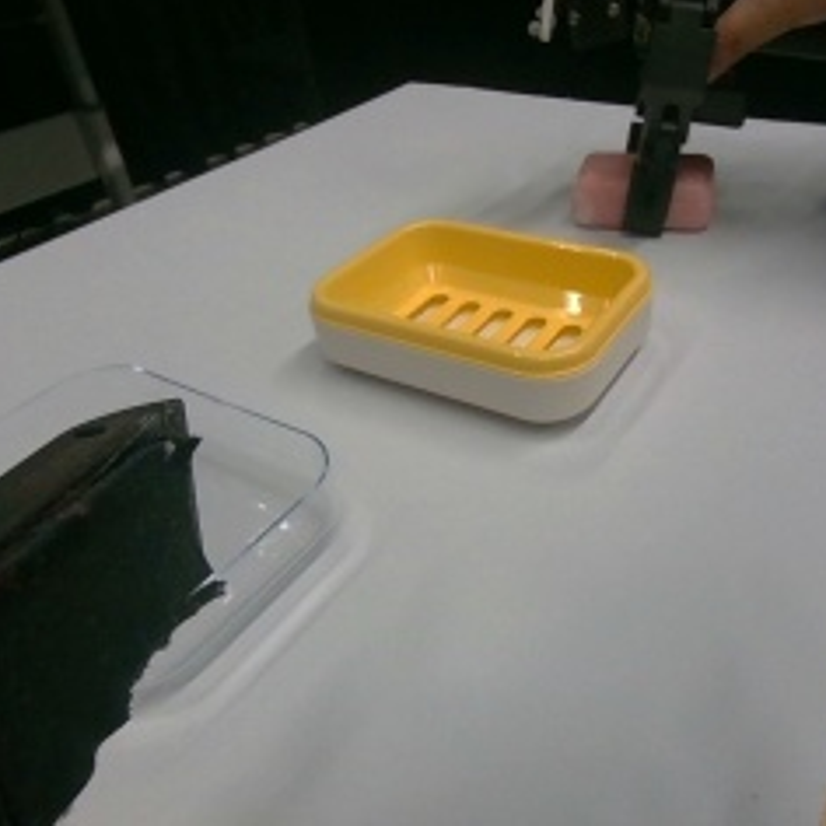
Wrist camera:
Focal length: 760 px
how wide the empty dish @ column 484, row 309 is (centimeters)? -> About 13.8 cm
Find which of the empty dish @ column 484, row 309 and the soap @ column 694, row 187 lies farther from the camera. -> The soap
